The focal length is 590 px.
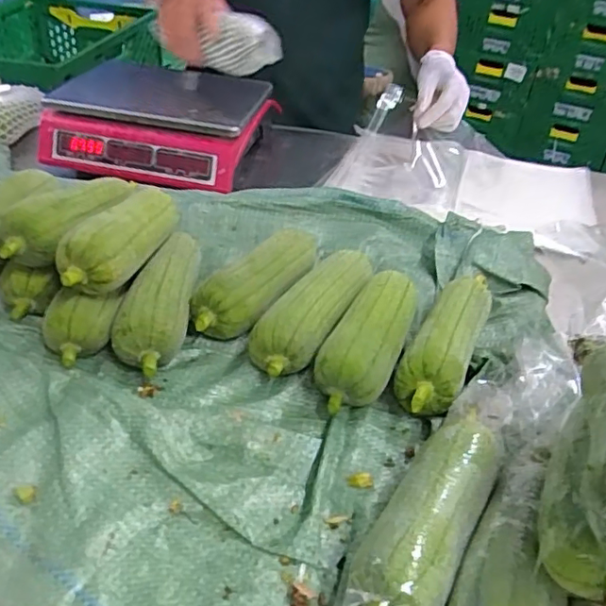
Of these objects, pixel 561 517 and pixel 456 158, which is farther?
pixel 456 158

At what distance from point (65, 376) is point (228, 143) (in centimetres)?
42.2

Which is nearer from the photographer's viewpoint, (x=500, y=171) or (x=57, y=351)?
(x=57, y=351)

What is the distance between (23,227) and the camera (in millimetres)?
536

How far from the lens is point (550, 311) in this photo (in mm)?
690

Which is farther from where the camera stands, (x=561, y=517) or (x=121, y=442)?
(x=121, y=442)

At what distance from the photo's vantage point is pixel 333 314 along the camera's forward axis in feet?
1.913

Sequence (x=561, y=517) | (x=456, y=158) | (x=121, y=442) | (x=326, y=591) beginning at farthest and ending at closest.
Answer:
(x=456, y=158) > (x=121, y=442) > (x=326, y=591) > (x=561, y=517)

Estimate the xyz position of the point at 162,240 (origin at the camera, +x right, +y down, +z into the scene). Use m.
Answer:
(-0.146, -0.066, 0.614)

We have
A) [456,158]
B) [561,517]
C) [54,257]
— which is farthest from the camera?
[456,158]

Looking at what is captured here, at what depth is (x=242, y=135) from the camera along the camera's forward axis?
834mm

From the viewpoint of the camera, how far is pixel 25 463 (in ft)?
1.519

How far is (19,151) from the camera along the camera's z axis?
93.0 centimetres

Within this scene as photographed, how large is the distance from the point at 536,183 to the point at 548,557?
0.787 meters

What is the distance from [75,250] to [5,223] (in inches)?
3.39

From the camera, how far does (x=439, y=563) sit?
37.0 cm

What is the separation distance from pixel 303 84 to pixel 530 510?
35.80 inches

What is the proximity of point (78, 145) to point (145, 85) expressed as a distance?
22.3cm

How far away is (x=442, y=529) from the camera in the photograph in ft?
1.276

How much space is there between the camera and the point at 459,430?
0.459m

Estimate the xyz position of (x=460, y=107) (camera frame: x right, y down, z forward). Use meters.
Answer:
(0.247, -0.308, 0.924)

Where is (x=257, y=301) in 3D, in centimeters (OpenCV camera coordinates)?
(-4.6, -0.1, 59.7)

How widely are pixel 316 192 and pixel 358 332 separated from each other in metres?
0.318
